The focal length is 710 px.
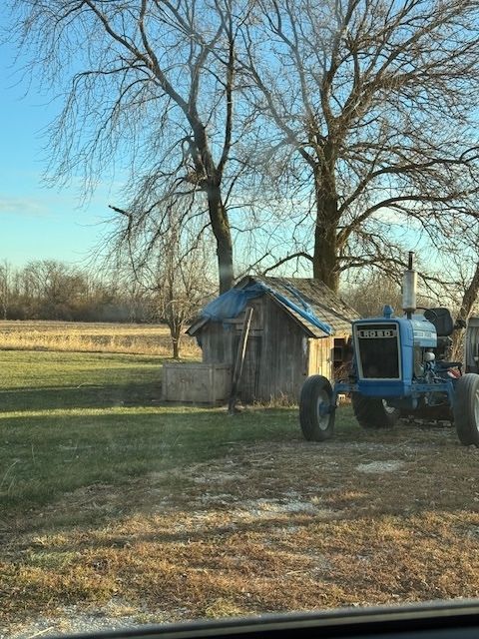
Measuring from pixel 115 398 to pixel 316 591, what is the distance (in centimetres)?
1446

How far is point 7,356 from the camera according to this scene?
31.8m

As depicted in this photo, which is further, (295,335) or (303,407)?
(295,335)

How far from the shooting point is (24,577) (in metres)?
4.43

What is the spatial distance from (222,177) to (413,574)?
52.4 feet

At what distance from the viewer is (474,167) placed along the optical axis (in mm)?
17453

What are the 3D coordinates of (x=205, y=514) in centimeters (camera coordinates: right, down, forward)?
(-29, 165, 605)

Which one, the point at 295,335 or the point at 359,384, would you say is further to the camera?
the point at 295,335

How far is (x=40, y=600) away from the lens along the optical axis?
411cm

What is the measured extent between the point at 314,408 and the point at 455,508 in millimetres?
4026

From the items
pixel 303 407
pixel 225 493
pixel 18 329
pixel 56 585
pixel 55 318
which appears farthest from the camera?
pixel 55 318

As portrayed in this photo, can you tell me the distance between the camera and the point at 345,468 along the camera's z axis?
26.6ft

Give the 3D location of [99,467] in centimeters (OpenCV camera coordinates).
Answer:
(-160, 169, 815)

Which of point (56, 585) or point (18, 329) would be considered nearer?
point (56, 585)

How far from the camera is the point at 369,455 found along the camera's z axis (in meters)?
9.04

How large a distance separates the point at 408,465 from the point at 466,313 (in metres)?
11.3

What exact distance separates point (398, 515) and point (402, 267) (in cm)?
1435

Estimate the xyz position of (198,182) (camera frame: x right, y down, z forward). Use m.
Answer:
(-1.10, -3.66, 19.05)

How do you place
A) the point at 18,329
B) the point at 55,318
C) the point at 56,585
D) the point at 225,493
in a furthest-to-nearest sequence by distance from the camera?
1. the point at 55,318
2. the point at 18,329
3. the point at 225,493
4. the point at 56,585

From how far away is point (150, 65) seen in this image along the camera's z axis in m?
18.6

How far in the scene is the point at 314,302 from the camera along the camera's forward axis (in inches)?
744

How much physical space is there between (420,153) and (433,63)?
2.15 metres

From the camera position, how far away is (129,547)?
16.6ft
